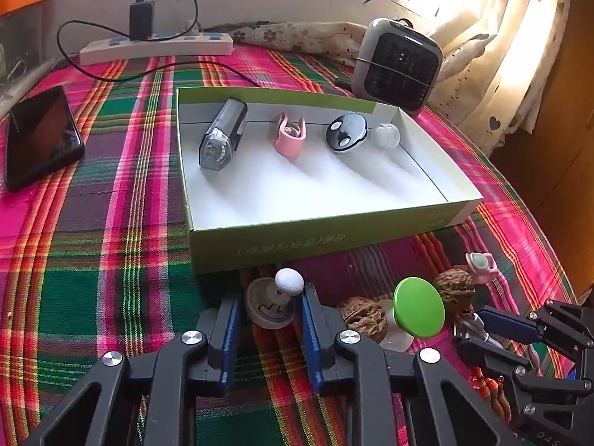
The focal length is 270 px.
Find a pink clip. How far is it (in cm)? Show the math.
Position in the image: (289, 140)
Opposite edges: (277, 132), (303, 140)
Span in the image = sqrt((303 - 277)^2 + (140 - 132)^2) = 27 px
Physical span: about 2.1 cm
Depth = focal length * physical span / span in the image = 270 * 2.1 / 27 = 21.0 cm
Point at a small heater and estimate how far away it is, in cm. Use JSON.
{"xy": [399, 62], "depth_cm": 27.9}
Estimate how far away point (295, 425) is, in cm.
9.1
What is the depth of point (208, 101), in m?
0.200
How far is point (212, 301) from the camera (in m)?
0.123
